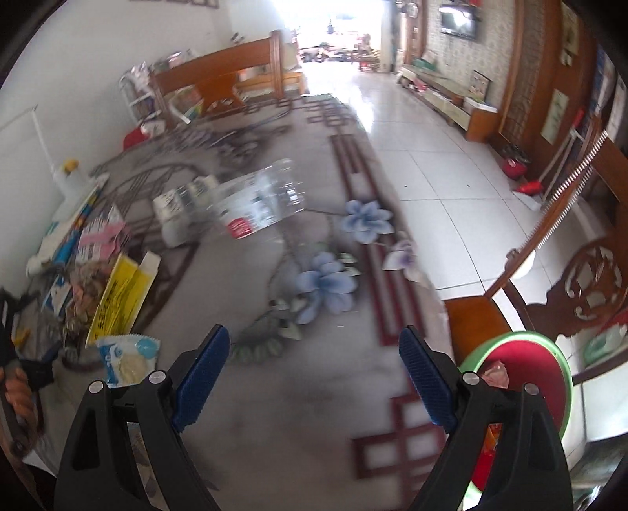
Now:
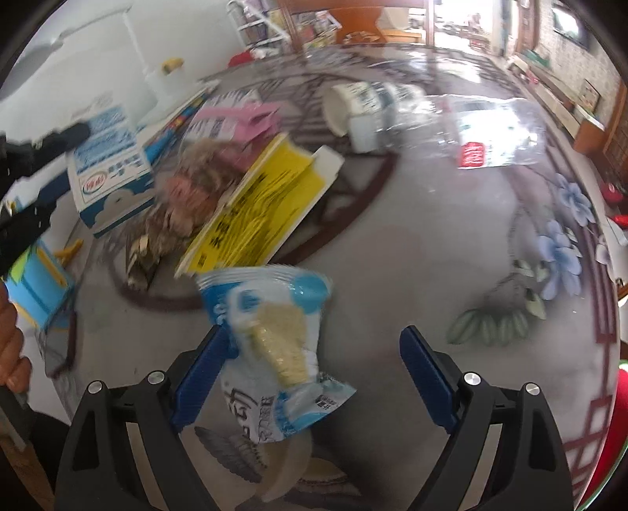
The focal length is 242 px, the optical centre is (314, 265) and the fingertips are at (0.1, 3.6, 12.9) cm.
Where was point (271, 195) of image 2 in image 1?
[119, 295]
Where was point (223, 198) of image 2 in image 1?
[101, 298]
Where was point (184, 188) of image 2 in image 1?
[80, 295]
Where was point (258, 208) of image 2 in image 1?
[115, 303]
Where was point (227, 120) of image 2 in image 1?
[96, 245]
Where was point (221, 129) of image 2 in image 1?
[93, 252]
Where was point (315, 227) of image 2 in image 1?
[150, 306]
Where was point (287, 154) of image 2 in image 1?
[125, 265]
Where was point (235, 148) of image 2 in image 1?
[104, 263]
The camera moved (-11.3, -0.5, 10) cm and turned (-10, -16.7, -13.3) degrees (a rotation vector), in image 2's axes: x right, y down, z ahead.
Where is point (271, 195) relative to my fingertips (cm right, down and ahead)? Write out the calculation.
Match in image 1: (119, 295)
Lens distortion: too large to triangulate
Depth ≈ 14.3 cm
Right of the camera ≈ -2.6 cm
Down from the camera ≈ -4.3 cm
Offset = (right, down, depth) - fingertips = (-2.6, -4.3, 14.3) - (0.1, 3.6, 12.9) = (-2.7, -7.9, 1.4) cm
Would closing now pinch that exact spot? no
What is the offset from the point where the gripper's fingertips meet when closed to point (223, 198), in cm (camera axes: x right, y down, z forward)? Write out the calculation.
Match in image 1: (101, 298)
Lens distortion: large, but it has little effect on this depth
Corrected for the turn = (101, 298) rotated by (10, 16.7, 13.3) degrees = (205, 219)
Parallax in y = 219 - 198 = 21 px
Pixels from centre = 219 - 265 = -46 px
Depth = (focal length · move down - pixels from centre · move ahead) / parallax = (242 · (-0.5) - (-46) · 10) / 21 = (-121 - (-460)) / 21 = 339 / 21 = 16.1 cm
Right of the camera ≈ -6.5 cm
Down from the camera ≈ -4.8 cm
Offset = (right, down, depth) - fingertips = (-6.5, -4.8, 16.1) - (0.1, 3.6, 12.9) = (-6.6, -8.4, 3.2) cm
Would closing now pinch that exact spot? no
